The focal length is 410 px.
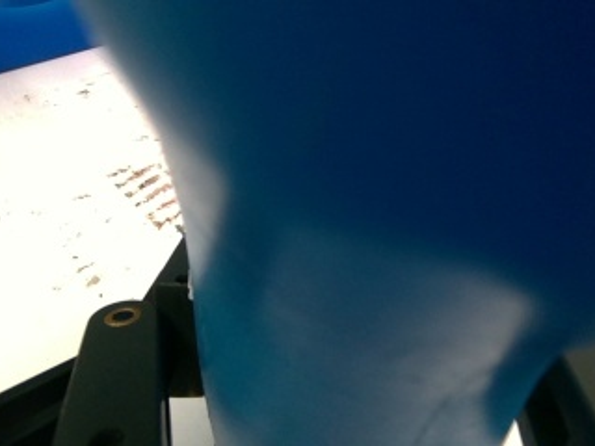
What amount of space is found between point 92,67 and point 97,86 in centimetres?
3.8

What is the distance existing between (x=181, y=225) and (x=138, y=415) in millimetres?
163

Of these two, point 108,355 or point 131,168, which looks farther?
point 131,168

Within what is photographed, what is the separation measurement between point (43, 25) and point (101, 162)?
184 millimetres

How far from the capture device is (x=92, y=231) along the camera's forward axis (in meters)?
0.203

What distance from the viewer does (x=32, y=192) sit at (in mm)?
224

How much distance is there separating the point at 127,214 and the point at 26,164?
87 millimetres

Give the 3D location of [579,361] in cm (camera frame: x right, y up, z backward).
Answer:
(4.2, -2.1, -6.2)

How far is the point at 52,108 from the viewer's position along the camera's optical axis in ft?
0.953

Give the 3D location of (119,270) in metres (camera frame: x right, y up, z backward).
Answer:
(-0.083, -0.022, -0.186)

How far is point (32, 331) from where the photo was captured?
162 millimetres

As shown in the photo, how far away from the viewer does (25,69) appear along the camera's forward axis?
33.7cm

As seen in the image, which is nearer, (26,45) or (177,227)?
(177,227)

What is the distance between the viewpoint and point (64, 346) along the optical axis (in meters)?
0.158

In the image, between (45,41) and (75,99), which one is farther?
(45,41)

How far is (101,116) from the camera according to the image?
0.285 m

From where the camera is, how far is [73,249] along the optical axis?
19.4cm
